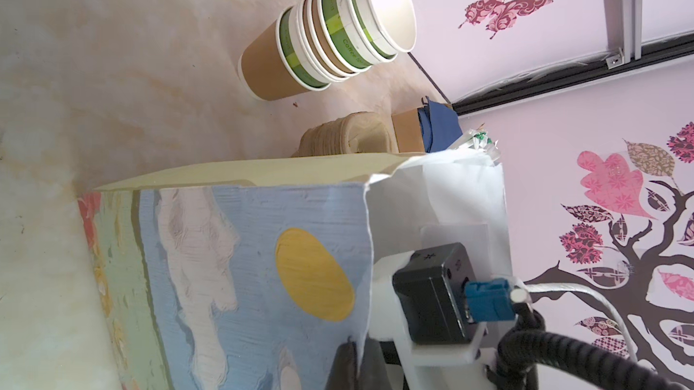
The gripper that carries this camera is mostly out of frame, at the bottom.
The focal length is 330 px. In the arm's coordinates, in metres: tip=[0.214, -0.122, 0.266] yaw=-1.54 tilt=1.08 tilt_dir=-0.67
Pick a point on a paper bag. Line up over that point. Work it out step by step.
Paper bag: at (236, 276)
Where the gripper would land: (291, 352)
Error right in the image ≈ -0.012 m
Error up in the image ≈ 0.023 m
Image right, in the arm's axes = (cos(yaw), sin(yaw)) = (cos(-1.54), sin(-1.54)) = (0.031, -1.000)
Image up, in the arm's axes = (-sin(yaw), cos(yaw)) = (1.000, 0.031)
Move = error right * image right + error up * image up = -0.012 * (0.031, -1.000) + 0.023 * (1.000, 0.031) = (0.023, 0.013) m
Goal = tip + move = (0.214, -0.122) + (0.023, 0.013) = (0.237, -0.109) m
Length of the move = sqrt(0.023^2 + 0.013^2) = 0.026 m
Already lined up (within 0.02 m)? 0.026 >= 0.02, so no
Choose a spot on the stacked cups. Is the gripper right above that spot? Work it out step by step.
Stacked cups: at (338, 26)
Where the gripper would land: (291, 352)
Error right in the image ≈ 0.099 m
Error up in the image ≈ 0.220 m
Image right, in the arm's axes = (cos(yaw), sin(yaw)) = (cos(-1.54), sin(-1.54)) = (0.031, -1.000)
Image up, in the arm's axes = (-sin(yaw), cos(yaw)) = (1.000, 0.031)
Move = error right * image right + error up * image up = 0.099 * (0.031, -1.000) + 0.220 * (1.000, 0.031) = (0.223, -0.092) m
Goal = tip + move = (0.214, -0.122) + (0.223, -0.092) = (0.437, -0.214) m
Length of the move = sqrt(0.223^2 + (-0.092)^2) = 0.241 m
Lined up (within 0.02 m)? 0.241 >= 0.02, so no
